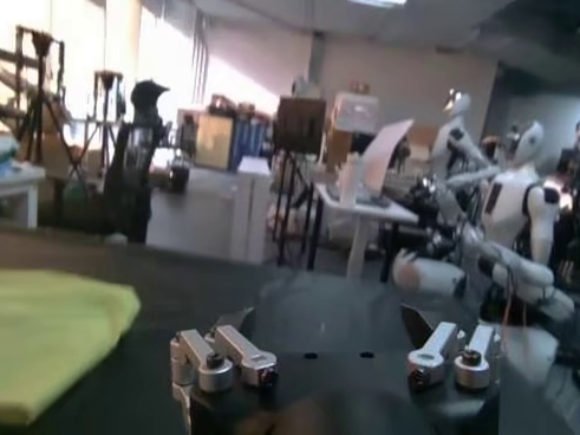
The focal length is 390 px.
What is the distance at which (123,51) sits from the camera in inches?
274.32

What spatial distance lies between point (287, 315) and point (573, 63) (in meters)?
7.976

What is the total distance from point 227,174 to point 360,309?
735.8 centimetres

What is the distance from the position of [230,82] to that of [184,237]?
16.498 feet

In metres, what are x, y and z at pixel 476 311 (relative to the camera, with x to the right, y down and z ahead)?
(1.014, 0.510, 2.044)

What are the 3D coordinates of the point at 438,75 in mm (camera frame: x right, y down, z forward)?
(2873, -2742, 7374)

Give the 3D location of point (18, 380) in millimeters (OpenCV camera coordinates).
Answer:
(-224, 134, 329)

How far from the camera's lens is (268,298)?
1.946 feet

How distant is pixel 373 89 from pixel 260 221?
6886 mm

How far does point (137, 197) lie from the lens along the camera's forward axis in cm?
212.2

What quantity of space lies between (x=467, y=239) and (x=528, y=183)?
1.571 feet

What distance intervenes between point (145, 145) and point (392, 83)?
6.420 m

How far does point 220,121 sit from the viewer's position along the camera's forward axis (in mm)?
8135

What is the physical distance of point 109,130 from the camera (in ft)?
12.650

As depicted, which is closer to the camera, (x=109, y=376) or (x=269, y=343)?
(x=109, y=376)

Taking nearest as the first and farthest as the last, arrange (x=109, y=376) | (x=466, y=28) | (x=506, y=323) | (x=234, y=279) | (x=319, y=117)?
(x=109, y=376) < (x=234, y=279) < (x=506, y=323) < (x=319, y=117) < (x=466, y=28)

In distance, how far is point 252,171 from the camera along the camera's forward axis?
132.8 centimetres

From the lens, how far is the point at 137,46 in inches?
287.45

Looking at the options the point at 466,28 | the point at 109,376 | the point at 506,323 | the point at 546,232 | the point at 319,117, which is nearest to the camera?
the point at 109,376

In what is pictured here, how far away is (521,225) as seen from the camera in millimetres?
1734

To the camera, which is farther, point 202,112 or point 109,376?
point 202,112

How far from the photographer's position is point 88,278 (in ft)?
1.880
